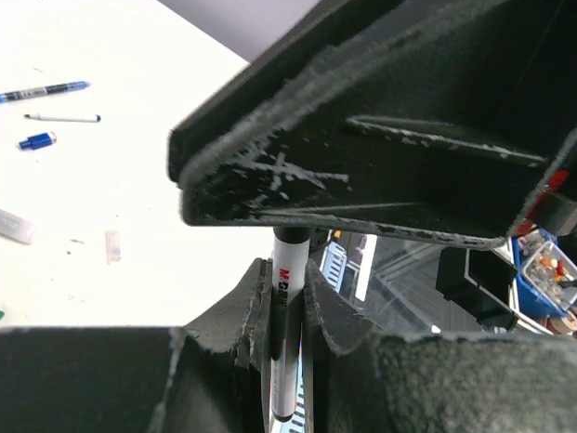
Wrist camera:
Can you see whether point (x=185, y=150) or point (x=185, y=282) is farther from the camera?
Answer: Point (x=185, y=282).
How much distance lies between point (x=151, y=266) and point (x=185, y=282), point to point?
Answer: 4.6 cm.
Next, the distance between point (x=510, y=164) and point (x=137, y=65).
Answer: 63.4 cm.
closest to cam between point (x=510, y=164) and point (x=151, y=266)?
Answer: Point (x=510, y=164).
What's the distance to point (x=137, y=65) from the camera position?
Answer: 59.5 cm.
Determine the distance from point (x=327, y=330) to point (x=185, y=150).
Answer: 4.9 cm.
